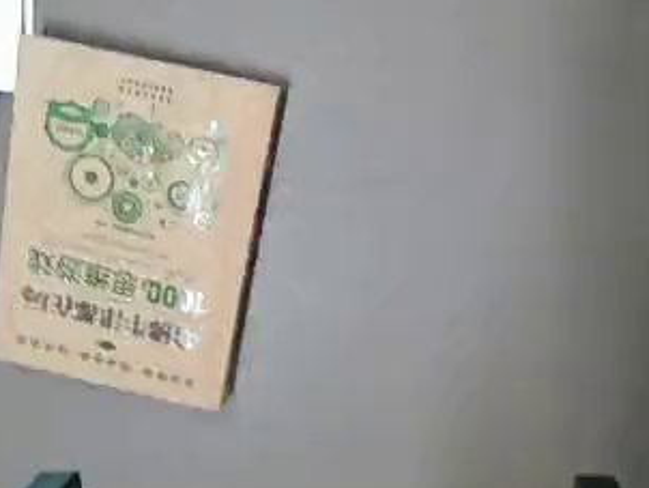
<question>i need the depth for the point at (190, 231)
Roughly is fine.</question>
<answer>56 cm.</answer>
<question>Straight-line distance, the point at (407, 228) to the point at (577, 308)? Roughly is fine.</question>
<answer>13 cm.</answer>
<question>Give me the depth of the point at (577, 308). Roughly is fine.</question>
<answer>55 cm.</answer>
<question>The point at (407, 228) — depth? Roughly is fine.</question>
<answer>56 cm.</answer>
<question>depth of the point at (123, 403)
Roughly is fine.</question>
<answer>62 cm.</answer>
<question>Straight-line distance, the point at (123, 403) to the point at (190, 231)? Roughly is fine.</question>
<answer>15 cm.</answer>
